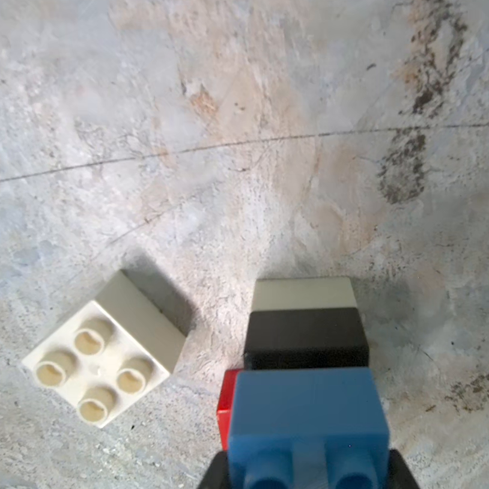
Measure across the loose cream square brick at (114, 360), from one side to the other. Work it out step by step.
Real span: about 3.0 cm
Edge pixels: (71, 314), (145, 393)
Apparent span = sqrt((145 - 71)^2 + (393 - 314)^2) = 108 px
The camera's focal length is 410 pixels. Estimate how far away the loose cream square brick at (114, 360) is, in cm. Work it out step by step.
Depth = focal length * real span / apparent span = 410 * 3.0 / 108 = 11.4 cm
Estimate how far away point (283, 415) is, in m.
0.085
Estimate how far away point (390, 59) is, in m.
0.115
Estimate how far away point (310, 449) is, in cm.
8.1
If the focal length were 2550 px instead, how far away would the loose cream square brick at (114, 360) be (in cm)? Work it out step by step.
Depth = focal length * real span / apparent span = 2550 * 3.0 / 108 = 70.8 cm
